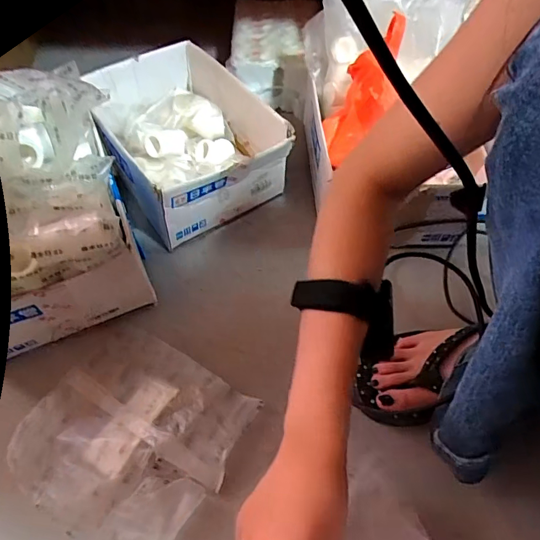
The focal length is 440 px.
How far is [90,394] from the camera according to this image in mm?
455

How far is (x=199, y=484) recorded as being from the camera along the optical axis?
0.413m

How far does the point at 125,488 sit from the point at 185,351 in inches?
5.97

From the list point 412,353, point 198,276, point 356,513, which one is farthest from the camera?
point 198,276

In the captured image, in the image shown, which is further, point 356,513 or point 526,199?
point 356,513

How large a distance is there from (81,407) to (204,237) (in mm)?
265

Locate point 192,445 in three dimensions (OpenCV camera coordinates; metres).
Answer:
(-0.074, 0.169, 0.425)

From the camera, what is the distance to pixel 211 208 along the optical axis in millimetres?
599

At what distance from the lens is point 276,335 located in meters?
0.542

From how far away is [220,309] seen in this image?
55.8 centimetres

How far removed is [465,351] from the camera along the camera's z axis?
45.8cm

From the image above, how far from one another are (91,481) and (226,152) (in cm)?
42.4

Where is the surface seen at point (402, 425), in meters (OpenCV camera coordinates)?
(0.141, 0.165, 0.470)

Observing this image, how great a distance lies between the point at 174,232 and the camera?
569 mm

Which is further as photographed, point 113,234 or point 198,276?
point 198,276

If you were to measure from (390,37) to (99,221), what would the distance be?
0.426 metres

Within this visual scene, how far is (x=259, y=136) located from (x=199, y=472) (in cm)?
45.1

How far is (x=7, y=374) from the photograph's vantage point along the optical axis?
1.603 feet

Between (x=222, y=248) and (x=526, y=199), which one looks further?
(x=222, y=248)

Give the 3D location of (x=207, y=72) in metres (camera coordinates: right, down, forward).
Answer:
(-0.097, -0.311, 0.694)

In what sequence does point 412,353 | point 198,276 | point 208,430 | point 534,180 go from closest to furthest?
point 534,180, point 208,430, point 412,353, point 198,276

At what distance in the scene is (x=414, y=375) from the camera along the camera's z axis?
468 millimetres

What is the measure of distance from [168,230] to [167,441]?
26.0 cm
